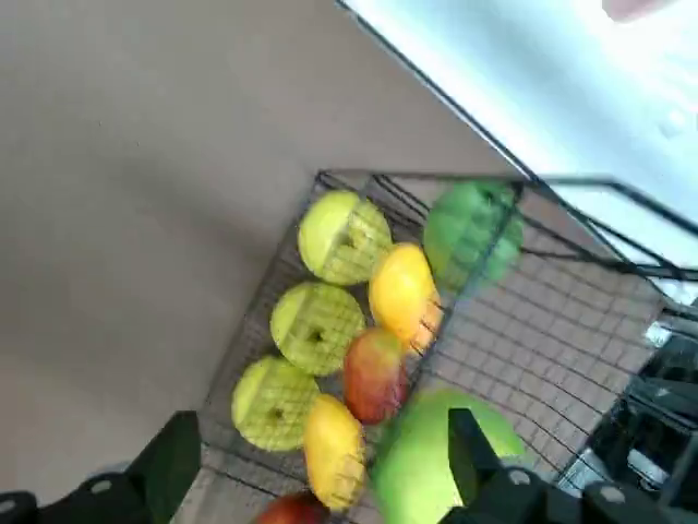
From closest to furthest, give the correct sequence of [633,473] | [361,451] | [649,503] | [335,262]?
[649,503]
[361,451]
[335,262]
[633,473]

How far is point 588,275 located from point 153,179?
2.053 feet

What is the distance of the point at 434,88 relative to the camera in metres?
0.58

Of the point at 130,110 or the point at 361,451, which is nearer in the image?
the point at 361,451

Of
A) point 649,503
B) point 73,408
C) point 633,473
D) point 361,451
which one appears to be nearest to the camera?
point 649,503

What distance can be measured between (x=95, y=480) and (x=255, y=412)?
41.6 centimetres

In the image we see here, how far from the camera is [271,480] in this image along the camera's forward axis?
587mm

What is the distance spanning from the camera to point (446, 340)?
0.60 m

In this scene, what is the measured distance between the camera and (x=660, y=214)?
0.534 ft

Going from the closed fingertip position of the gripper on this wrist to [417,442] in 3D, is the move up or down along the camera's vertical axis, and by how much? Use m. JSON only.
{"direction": "down", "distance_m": 0.057}

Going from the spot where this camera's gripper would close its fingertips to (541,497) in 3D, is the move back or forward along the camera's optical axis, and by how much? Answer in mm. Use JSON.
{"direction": "back", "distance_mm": 65}

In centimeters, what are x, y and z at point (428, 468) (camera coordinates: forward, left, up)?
(25.3, -4.7, -12.3)

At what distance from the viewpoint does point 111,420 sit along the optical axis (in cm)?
56.2

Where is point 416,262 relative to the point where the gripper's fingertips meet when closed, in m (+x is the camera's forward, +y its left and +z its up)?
(0.213, -0.066, 0.056)

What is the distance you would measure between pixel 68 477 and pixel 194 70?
1.849ft

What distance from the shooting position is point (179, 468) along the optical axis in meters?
0.12

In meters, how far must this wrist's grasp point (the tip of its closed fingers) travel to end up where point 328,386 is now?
0.42

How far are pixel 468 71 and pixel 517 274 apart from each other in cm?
29.4

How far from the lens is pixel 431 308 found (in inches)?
15.36

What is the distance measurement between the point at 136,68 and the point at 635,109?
27.18 inches

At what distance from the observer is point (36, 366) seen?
545mm

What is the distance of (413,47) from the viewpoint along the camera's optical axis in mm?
569

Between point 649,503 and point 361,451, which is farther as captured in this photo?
point 361,451

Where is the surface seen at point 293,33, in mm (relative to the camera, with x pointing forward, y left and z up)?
(549, 74, 302)

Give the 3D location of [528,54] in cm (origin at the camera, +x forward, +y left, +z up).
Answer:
(58.7, -24.9, 29.4)

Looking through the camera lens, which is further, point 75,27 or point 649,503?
point 75,27

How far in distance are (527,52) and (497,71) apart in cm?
5.0
